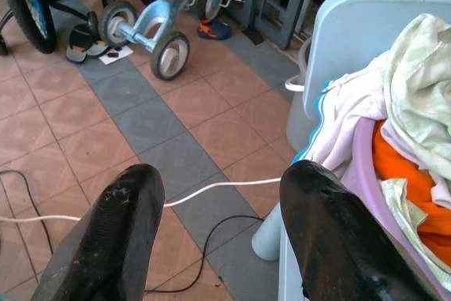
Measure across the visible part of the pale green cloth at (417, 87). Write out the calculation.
Actual size: about 13.0 cm
Edges: (417, 17), (417, 156)
Size in pixels = 156 - 17 = 139 px
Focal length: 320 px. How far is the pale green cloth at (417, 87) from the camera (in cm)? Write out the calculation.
Depth = focal length * actual size / size in pixels = 320 * 13.0 / 139 = 29.9 cm
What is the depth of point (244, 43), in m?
1.295
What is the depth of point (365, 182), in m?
0.290
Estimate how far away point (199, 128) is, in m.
1.084
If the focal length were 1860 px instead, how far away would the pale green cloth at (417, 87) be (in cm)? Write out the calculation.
Depth = focal length * actual size / size in pixels = 1860 * 13.0 / 139 = 174.0 cm
